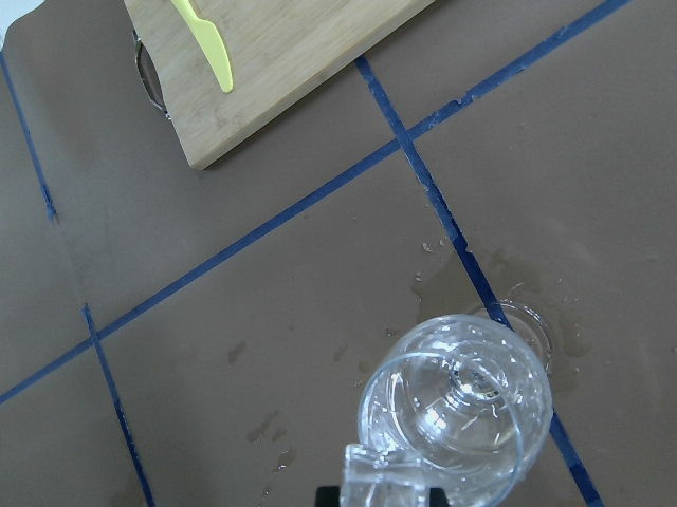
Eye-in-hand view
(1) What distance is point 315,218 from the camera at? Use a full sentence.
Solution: Looking through the camera, point 315,218 is about 42.9 cm away.
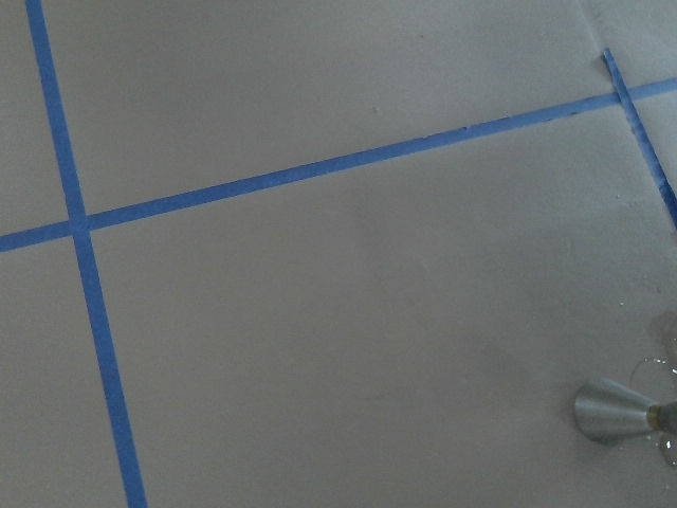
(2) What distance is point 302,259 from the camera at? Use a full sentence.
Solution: Looking through the camera, point 302,259 is about 31.9 cm away.
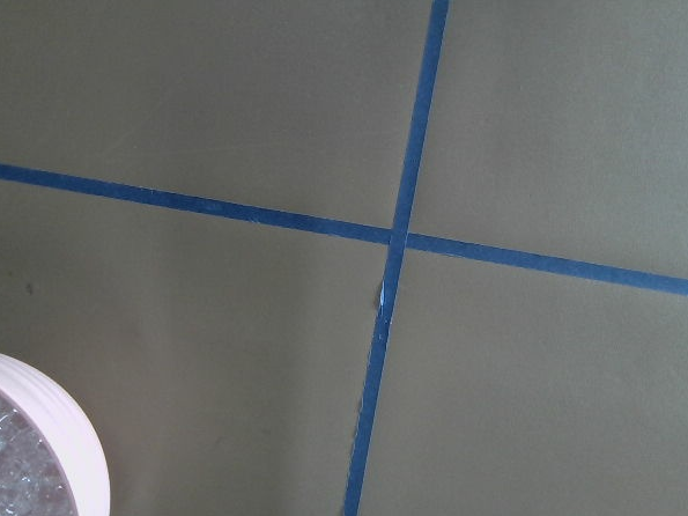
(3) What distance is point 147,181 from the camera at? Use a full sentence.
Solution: Looking through the camera, point 147,181 is about 35.0 cm away.
